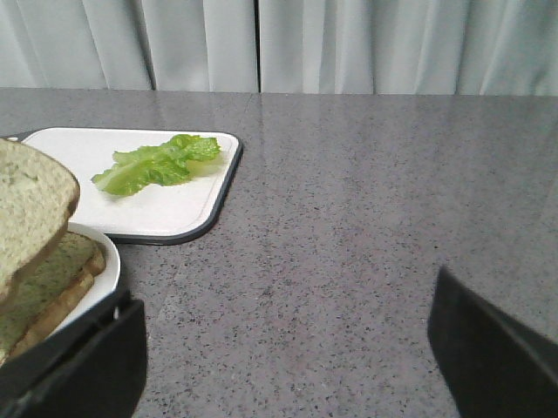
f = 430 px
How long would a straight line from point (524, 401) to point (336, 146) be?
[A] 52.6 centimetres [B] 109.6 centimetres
[A] 52.6 centimetres
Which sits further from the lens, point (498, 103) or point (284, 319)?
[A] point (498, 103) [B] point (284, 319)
[A] point (498, 103)
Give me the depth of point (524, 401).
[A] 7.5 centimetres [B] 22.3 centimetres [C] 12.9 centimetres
[A] 7.5 centimetres
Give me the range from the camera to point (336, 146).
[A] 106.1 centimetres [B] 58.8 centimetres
[B] 58.8 centimetres
